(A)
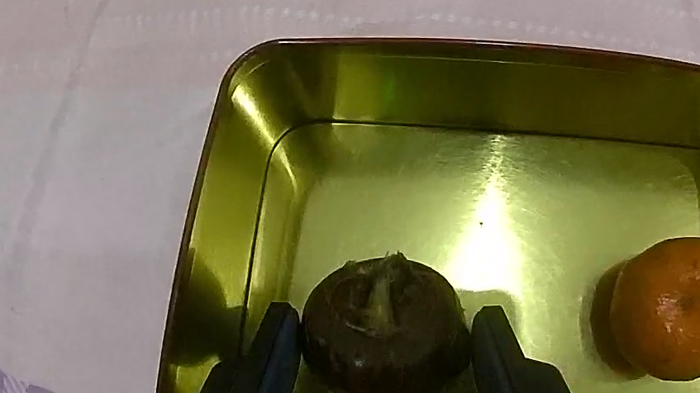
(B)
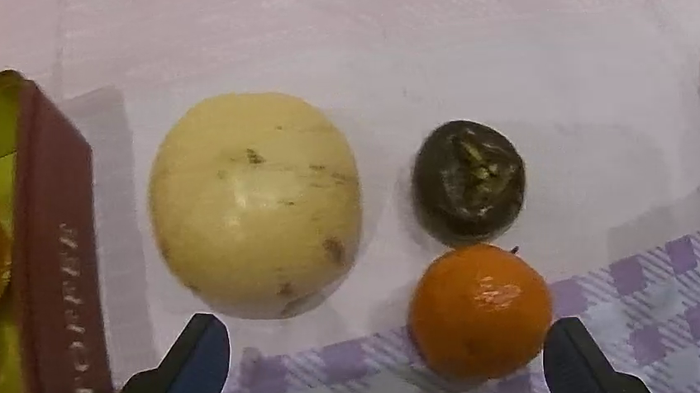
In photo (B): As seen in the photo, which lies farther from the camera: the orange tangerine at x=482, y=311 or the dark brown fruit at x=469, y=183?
the dark brown fruit

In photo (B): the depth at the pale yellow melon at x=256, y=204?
around 12.3 centimetres

